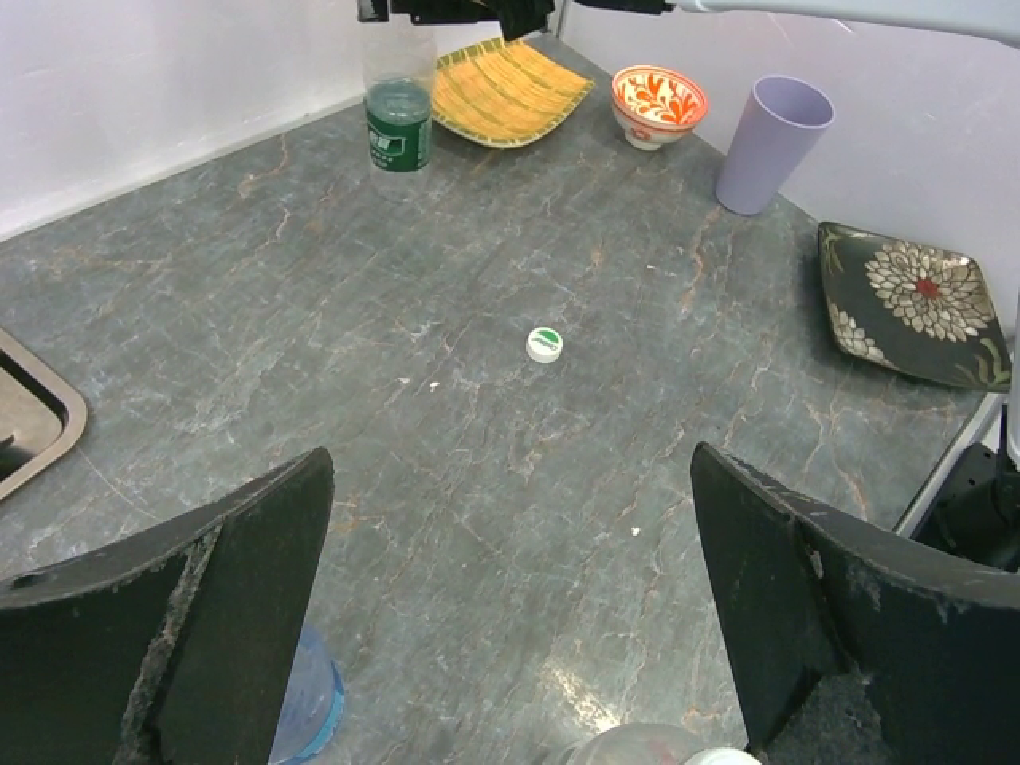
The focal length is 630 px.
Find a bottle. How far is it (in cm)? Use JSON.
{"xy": [399, 48], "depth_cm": 50.7}
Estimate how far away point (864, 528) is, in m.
0.097
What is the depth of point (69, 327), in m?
0.506
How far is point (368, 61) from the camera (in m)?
0.522
